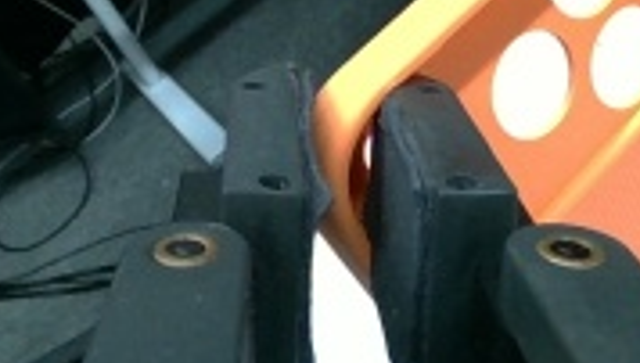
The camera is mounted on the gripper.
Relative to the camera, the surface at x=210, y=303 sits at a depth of 69 mm.
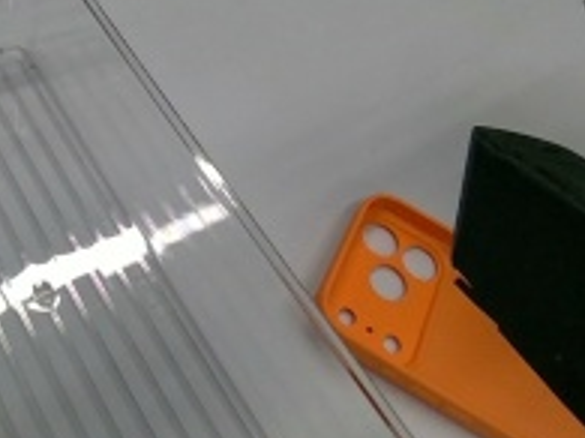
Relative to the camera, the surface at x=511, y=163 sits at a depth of 96 mm.
